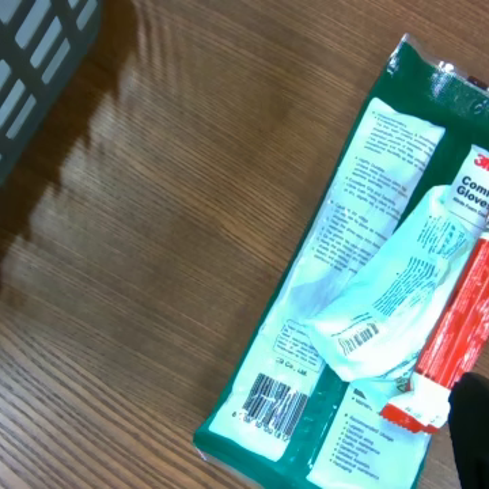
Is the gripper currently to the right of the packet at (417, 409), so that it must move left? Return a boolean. false
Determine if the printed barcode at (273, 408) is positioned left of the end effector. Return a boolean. false
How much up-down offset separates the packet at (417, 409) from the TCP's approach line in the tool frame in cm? down by 11.6 cm
